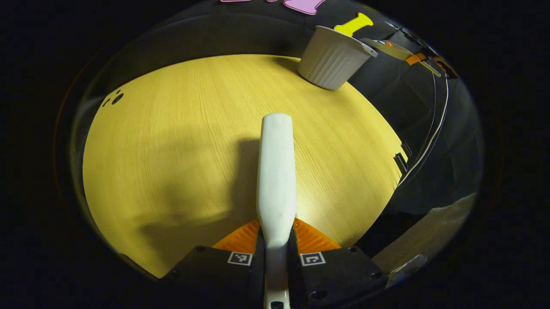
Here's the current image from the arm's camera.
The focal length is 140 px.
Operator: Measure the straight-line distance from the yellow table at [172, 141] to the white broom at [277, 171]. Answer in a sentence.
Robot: The yellow table at [172, 141] and the white broom at [277, 171] sit about 6.3 inches from each other.
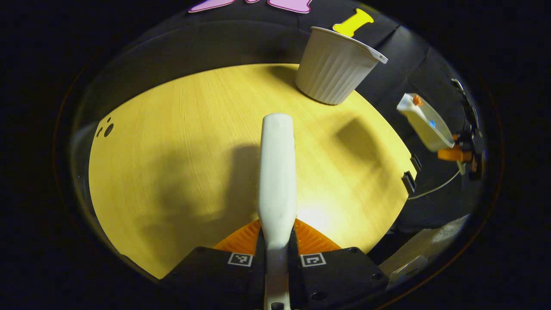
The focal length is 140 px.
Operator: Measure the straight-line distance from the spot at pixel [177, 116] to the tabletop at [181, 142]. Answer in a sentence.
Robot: The spot at pixel [177, 116] and the tabletop at [181, 142] sit about 2.6 inches from each other.
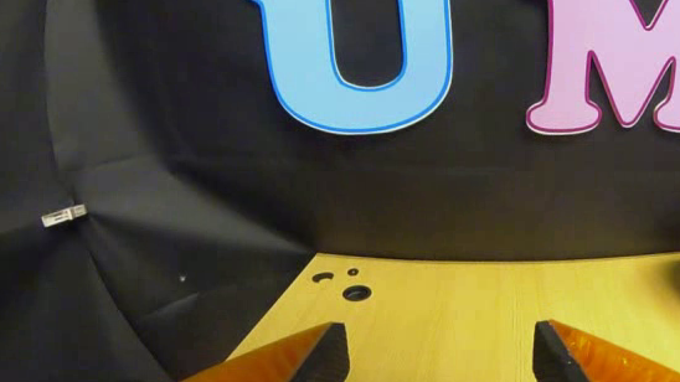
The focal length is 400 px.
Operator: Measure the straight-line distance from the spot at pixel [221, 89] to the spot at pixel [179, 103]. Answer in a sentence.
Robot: The spot at pixel [221, 89] and the spot at pixel [179, 103] sit about 3.9 inches from each other.
